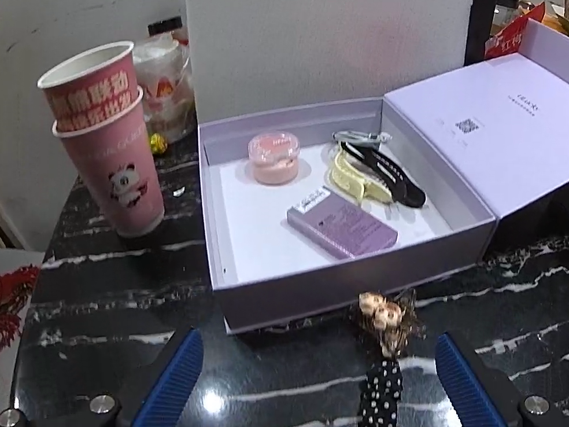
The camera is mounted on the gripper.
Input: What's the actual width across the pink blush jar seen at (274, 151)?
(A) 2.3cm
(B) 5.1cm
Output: B
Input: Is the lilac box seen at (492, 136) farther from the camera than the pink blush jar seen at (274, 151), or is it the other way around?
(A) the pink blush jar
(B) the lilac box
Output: A
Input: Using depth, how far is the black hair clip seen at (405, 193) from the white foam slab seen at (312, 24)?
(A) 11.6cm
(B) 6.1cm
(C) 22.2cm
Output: C
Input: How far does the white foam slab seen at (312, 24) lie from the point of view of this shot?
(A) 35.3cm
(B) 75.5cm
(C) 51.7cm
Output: A
